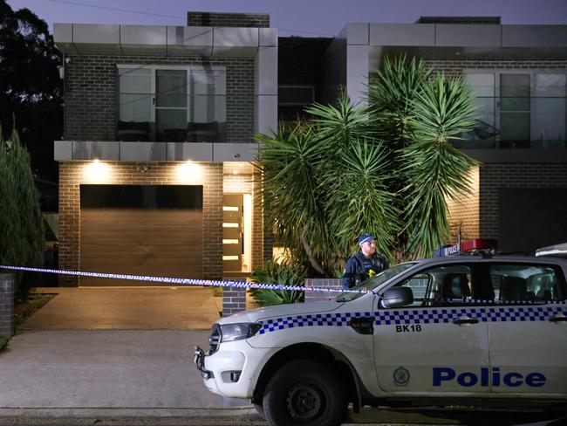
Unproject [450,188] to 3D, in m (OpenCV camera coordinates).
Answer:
(2.59, -0.39, 12.51)

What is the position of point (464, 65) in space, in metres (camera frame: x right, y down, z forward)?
(4.19, -3.40, 18.64)

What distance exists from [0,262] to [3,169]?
1.55 metres

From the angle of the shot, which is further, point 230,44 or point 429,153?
point 230,44

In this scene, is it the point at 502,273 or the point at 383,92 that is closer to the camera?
the point at 502,273

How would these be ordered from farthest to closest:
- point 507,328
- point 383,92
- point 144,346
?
point 383,92 > point 144,346 > point 507,328

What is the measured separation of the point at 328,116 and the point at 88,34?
7240 millimetres

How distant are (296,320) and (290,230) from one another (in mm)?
6665

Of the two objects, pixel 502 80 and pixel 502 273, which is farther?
pixel 502 80

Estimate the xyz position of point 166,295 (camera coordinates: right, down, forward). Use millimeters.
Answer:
(-2377, 1670, 16328)

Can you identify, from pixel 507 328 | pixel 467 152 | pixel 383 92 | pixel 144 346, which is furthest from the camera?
pixel 467 152

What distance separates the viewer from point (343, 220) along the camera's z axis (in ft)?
41.2

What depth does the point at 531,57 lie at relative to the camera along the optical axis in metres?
18.5

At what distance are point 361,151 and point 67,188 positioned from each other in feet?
26.4

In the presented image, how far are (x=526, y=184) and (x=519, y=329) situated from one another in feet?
36.7

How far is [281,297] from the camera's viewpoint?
1314 cm

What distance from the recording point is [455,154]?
12.4 meters

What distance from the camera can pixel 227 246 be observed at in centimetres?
2136

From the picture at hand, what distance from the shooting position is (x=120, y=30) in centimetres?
1767

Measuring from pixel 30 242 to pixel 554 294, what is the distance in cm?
1040

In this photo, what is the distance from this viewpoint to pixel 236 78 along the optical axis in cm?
1878

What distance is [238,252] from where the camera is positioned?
70.0 ft

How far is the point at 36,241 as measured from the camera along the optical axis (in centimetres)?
1480
